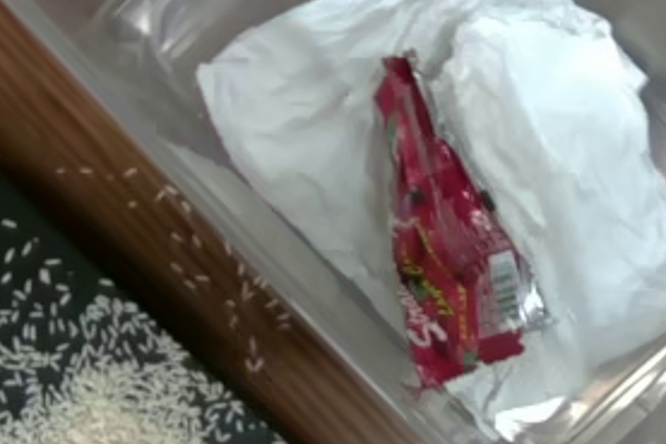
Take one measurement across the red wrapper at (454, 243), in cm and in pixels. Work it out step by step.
Real size ≈ 12.8 cm
Edges: (408, 58), (484, 363)
Apparent size = sqrt((484 - 408)^2 + (363 - 58)^2) = 314 px
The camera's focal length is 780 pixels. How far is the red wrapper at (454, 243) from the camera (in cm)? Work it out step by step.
Distance from the camera = focal length * real size / apparent size = 780 * 12.8 / 314 = 31.8 cm
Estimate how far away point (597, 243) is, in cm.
35.1
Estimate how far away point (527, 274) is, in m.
0.34
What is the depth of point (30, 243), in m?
0.36
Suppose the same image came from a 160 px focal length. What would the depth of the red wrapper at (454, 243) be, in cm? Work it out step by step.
Distance from the camera = focal length * real size / apparent size = 160 * 12.8 / 314 = 6.5 cm
